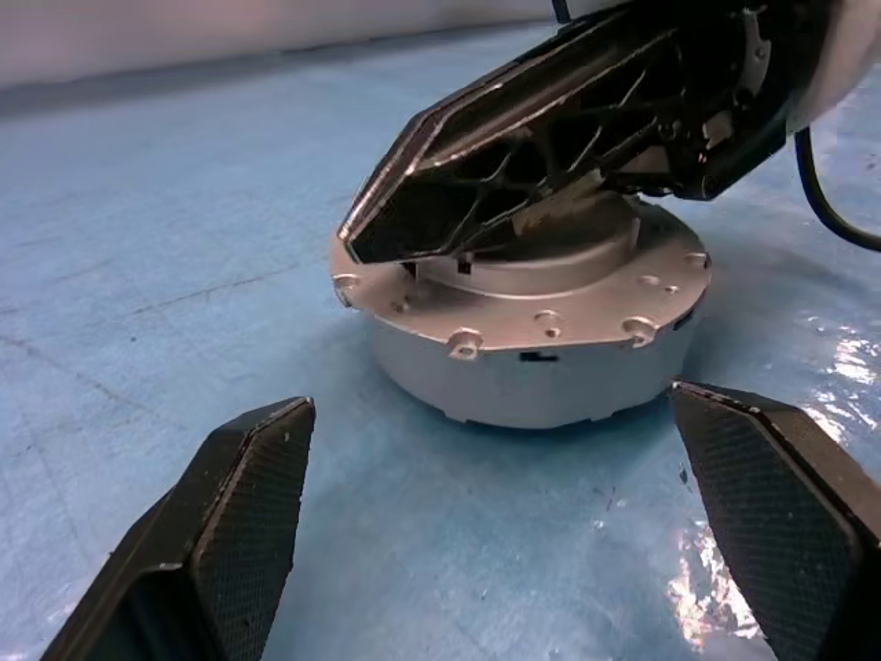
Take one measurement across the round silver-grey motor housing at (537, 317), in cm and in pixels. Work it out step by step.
True size ≈ 8.0 cm
Edges: (373, 344), (703, 291)
Apparent size = sqrt((703 - 373)^2 + (344 - 291)^2) = 334 px
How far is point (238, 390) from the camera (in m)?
0.15
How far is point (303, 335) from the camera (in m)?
0.17
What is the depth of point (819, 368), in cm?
15.8
